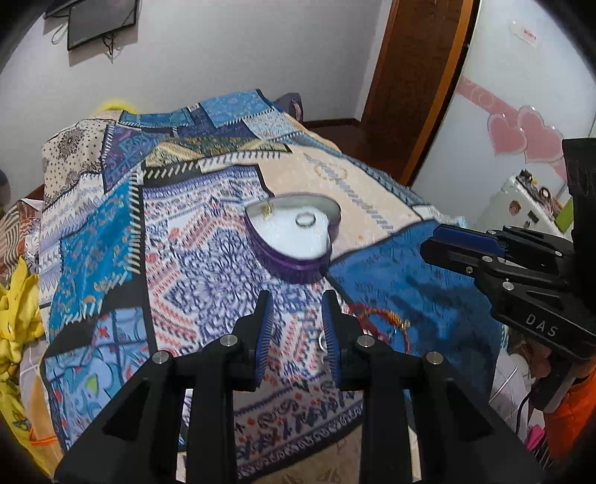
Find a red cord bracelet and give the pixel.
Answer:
[376,317]

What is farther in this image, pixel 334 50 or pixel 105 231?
pixel 334 50

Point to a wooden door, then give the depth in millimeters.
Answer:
[417, 82], 1301 millimeters

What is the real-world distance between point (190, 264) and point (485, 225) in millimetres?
990

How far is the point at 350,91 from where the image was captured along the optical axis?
68.76 inches

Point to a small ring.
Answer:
(321, 341)

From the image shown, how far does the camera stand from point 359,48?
1386mm

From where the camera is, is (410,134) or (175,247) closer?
(175,247)

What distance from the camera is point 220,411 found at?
4.4 cm

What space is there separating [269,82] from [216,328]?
162.6 centimetres

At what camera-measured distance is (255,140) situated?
370mm

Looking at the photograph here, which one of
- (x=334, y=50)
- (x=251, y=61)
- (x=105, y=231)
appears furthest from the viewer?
(x=334, y=50)

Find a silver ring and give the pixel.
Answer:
[305, 220]

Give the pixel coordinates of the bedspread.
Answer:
(178, 231)

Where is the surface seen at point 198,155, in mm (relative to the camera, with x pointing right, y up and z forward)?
(-145, 123, 296)

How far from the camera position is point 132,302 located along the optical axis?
144mm

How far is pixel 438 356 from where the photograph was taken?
0.062 meters

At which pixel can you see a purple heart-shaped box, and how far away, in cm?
[294,261], 19.0 cm

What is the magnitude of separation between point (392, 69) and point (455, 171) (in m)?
1.199

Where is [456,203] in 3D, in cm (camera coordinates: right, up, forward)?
(82.6, 19.0, 98.4)

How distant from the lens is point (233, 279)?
199mm

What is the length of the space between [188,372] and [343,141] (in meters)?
1.980

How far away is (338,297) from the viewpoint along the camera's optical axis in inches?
7.89
